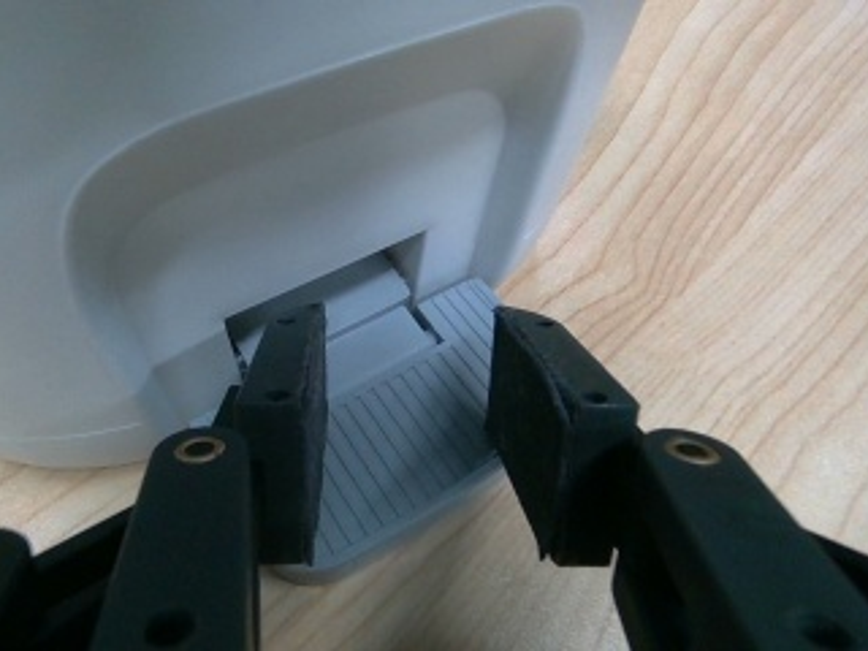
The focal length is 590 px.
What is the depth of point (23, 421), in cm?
9.1
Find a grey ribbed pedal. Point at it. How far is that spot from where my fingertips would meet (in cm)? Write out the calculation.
Where the fingertips would meet: at (403, 365), depth: about 11.4 cm
Grey ribbed pedal: at (410, 457), depth: about 9.5 cm
Forward = object depth - fingertip depth = 9.5 - 11.4 = -1.9 cm
Right of the fingertips: about 0.0 cm
Down from the fingertips: about 1.4 cm
Straight-line distance = sqrt(forward^2 + right^2 + down^2) = sqrt((-1.9)^2 + 0.0^2 + 1.4^2) = 2.4 cm
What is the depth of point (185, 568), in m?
0.053
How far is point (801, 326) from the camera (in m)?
0.137
